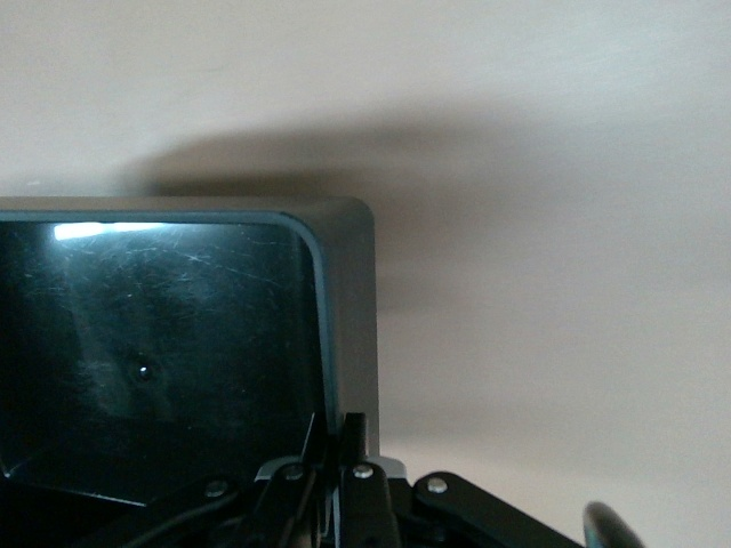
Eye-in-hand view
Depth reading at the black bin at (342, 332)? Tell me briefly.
5.6 in.
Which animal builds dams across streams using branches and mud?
The beaver
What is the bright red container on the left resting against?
A pale surface, but the container is dark, not red.
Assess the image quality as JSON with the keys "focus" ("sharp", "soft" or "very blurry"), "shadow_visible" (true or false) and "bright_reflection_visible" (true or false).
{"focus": "soft", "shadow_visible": true, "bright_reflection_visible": true}
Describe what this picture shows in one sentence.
A dark, scratched, empty-looking container with rounded corners sits against a plain pale surface, with black gripper parts fastened by metal screws along the bottom edge.
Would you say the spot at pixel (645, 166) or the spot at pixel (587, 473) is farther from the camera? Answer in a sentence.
The more distant is the spot at pixel (587, 473).
